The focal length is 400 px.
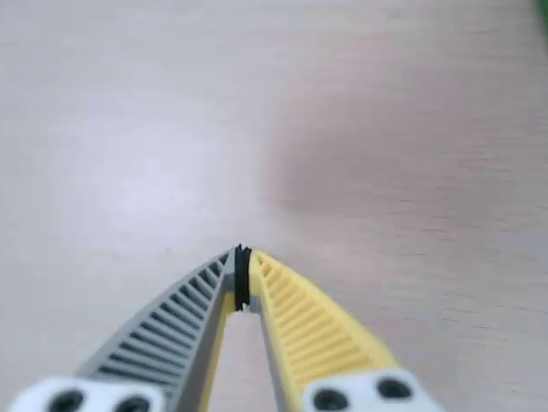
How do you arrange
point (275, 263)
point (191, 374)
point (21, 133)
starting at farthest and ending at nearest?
point (21, 133) > point (275, 263) > point (191, 374)

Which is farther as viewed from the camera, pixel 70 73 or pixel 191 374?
pixel 70 73

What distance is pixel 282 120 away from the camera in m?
0.133

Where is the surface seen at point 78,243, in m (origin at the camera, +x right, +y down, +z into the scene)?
(-0.076, 0.015, 0.155)

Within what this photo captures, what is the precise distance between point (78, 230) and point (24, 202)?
0.023 metres

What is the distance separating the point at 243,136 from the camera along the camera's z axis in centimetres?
13.6

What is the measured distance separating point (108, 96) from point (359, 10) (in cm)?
8.6

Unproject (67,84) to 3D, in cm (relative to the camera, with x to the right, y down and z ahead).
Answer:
(-7.0, -4.1, 13.5)

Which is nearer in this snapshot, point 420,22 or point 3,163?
point 420,22

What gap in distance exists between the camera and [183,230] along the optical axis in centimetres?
15.0

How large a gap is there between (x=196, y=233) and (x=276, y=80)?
0.063 metres

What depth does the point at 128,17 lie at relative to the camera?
12.6cm

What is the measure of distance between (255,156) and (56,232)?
0.085 metres

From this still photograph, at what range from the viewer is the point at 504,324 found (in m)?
0.154

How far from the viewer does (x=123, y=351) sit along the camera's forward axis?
8.2 centimetres

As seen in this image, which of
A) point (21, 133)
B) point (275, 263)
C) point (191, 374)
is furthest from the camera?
point (21, 133)

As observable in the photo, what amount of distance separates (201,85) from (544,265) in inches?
5.28

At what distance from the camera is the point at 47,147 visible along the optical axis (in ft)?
0.470

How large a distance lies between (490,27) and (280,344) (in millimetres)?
108

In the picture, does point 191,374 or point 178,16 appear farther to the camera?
point 178,16

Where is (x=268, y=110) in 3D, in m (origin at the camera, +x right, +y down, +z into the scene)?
(-0.002, -0.032, 0.132)

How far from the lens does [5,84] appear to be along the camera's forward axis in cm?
13.7

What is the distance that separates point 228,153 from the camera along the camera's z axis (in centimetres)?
13.8
